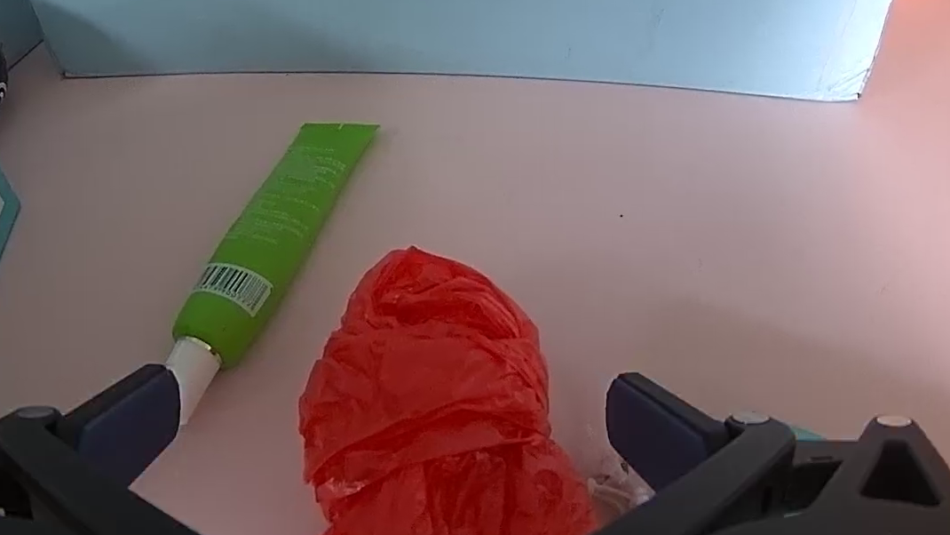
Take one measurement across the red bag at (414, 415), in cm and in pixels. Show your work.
Physical size: about 6.0 cm
Edge pixels: (300, 427), (548, 403)
Size in the image = sqrt((548 - 300)^2 + (427 - 403)^2) = 249 px
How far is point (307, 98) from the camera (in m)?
0.32
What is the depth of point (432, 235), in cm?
24.8
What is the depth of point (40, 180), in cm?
30.6
